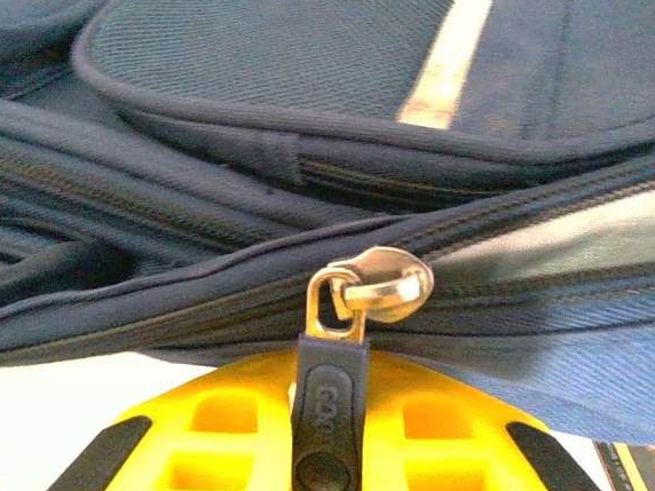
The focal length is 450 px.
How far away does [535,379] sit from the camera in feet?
0.304

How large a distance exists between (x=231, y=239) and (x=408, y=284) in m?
0.040

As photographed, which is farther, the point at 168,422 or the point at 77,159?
the point at 77,159

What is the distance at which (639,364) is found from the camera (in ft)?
0.281

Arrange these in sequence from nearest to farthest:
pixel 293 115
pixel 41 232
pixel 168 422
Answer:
pixel 168 422 → pixel 293 115 → pixel 41 232

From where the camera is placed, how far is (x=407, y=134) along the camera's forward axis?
8.1 centimetres

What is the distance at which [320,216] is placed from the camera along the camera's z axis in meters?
0.090

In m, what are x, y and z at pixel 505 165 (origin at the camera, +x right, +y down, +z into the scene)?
(0.032, -0.015, 0.081)

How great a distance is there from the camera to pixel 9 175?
0.099 meters

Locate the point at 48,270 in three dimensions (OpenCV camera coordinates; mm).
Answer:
(-66, 6, 105)

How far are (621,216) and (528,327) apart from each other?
26 millimetres

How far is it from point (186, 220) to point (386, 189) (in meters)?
0.042

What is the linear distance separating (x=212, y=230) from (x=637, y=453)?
0.874ft

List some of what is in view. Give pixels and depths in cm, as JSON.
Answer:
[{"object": "metal slider", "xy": [371, 285], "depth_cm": 7.6}]

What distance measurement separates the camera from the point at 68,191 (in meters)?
0.097

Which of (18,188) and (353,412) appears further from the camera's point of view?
(18,188)

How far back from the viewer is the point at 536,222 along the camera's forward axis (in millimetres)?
75

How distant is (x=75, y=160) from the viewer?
9.6 centimetres
